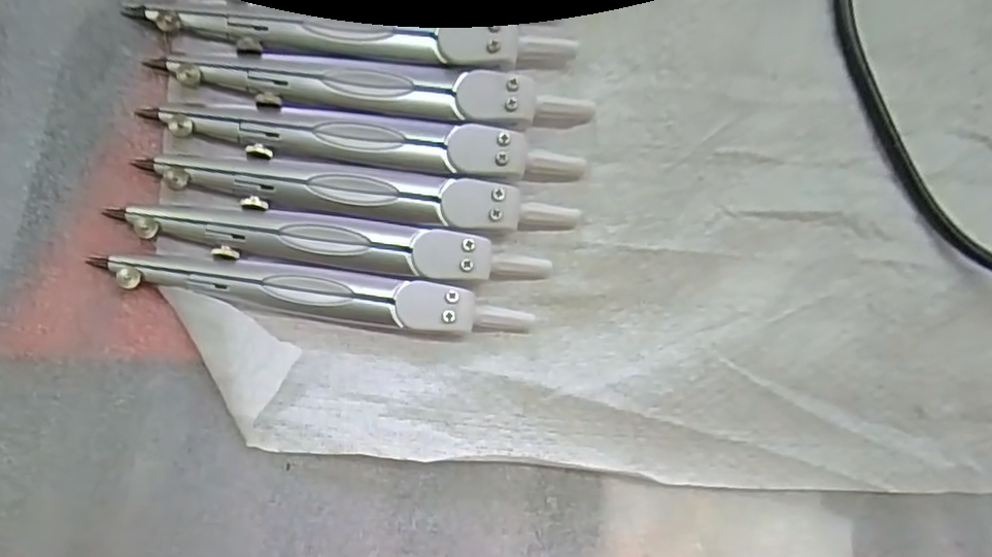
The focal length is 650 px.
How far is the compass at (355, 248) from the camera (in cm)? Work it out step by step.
Opposite edges: (103, 214), (551, 271)
True size ~ 13.4 cm
Size in the image = sqrt((551 - 103)**2 + (271 - 214)**2) = 452 px
Depth = focal length * true size / size in the image = 650 * 13.4 / 452 = 19.3 cm
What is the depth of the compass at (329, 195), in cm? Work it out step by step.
Opposite edges: (135, 166), (580, 218)
True size ~ 13.3 cm
Size in the image = sqrt((580 - 135)**2 + (218 - 166)**2) = 448 px
Depth = focal length * true size / size in the image = 650 * 13.3 / 448 = 19.3 cm
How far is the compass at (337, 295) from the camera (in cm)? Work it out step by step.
Opposite edges: (87, 261), (534, 317)
True size ~ 13.4 cm
Size in the image = sqrt((534 - 87)**2 + (317 - 261)**2) = 450 px
Depth = focal length * true size / size in the image = 650 * 13.4 / 450 = 19.4 cm
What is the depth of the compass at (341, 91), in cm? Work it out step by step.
Opposite edges: (153, 68), (592, 103)
True size ~ 13.1 cm
Size in the image = sqrt((592 - 153)**2 + (103 - 68)**2) = 440 px
Depth = focal length * true size / size in the image = 650 * 13.1 / 440 = 19.4 cm
